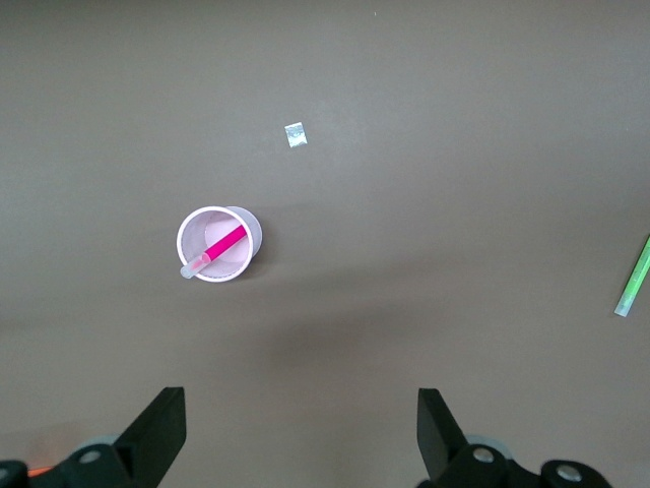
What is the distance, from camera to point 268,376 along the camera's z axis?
0.59 meters

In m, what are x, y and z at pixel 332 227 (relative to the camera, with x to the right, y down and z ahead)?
(0.006, -0.030, 0.559)

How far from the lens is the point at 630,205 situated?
0.56m

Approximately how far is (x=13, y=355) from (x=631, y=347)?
3.040ft

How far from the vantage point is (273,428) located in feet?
1.97

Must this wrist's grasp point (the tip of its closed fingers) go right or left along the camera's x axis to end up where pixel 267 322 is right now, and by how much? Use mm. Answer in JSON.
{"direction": "left", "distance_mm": 78}

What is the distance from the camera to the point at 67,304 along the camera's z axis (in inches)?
22.28

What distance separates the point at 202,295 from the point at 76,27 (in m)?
0.39

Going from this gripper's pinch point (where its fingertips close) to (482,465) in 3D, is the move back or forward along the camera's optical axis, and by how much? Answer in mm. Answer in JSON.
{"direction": "back", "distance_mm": 64}

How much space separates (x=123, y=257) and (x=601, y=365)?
73.2cm

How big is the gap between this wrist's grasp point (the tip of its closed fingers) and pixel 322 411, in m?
0.47

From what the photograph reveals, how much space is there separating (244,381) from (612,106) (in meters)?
0.66

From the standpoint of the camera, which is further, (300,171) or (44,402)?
(44,402)

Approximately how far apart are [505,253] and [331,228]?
0.838 feet

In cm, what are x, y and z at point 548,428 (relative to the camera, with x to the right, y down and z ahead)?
(34.6, 28.2, 61.1)

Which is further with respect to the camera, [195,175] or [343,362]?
[343,362]

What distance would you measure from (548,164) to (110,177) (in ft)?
2.02

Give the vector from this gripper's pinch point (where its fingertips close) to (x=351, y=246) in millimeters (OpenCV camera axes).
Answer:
(44, -65, 399)

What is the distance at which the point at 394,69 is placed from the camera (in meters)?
0.53

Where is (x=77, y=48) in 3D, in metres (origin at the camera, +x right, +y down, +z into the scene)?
(-0.332, -0.265, 0.517)

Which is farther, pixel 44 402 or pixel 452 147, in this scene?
pixel 44 402

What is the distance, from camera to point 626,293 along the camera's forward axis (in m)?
0.58

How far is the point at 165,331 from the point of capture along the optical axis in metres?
0.57

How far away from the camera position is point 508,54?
20.90 inches

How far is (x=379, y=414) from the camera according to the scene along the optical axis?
60.1 cm
